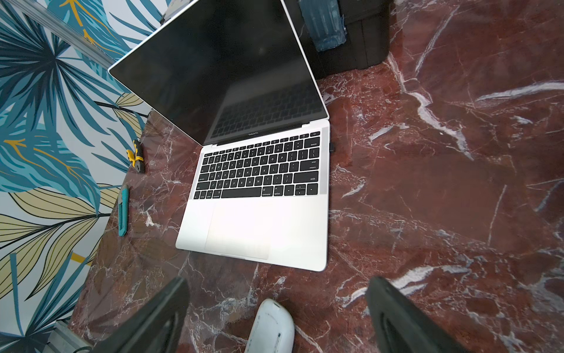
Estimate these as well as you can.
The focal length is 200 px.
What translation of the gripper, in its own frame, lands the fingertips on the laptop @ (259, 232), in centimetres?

You'd move 3 cm left, 13 cm down and 18 cm forward.

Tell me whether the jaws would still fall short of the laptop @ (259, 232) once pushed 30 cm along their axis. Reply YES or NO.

NO

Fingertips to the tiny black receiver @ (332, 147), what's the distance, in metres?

The gap is 0.24 m.

